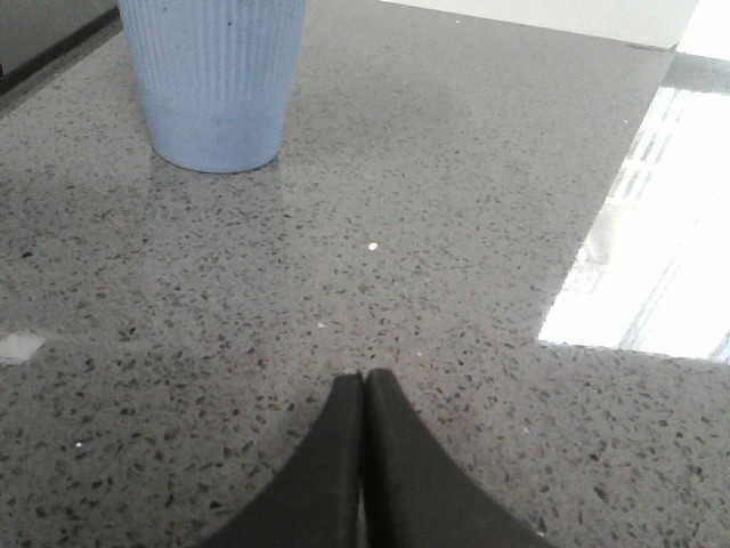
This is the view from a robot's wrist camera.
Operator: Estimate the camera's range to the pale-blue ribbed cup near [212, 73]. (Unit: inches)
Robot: Roughly 8.0 inches from the viewpoint.
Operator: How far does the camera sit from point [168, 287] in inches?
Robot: Around 6.9 inches.
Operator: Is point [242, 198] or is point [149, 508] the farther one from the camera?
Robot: Point [242, 198] is further.
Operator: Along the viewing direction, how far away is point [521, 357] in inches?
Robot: I'd estimate 6.9 inches.
